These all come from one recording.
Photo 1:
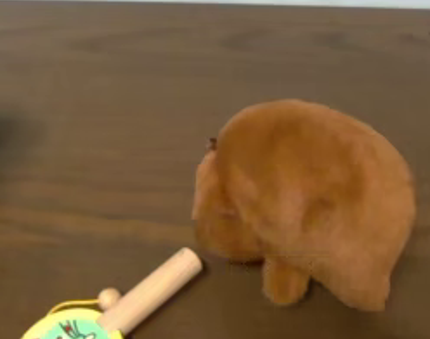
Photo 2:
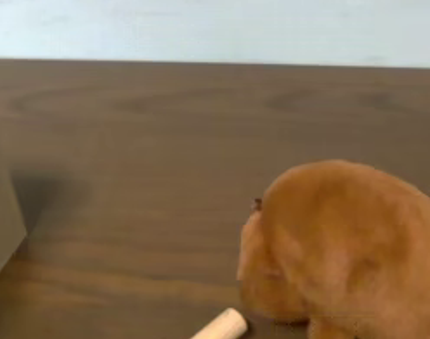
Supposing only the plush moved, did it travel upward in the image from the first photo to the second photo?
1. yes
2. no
2
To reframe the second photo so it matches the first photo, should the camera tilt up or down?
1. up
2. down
2
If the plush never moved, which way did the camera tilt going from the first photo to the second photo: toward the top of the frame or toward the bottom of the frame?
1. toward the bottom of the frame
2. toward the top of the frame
2
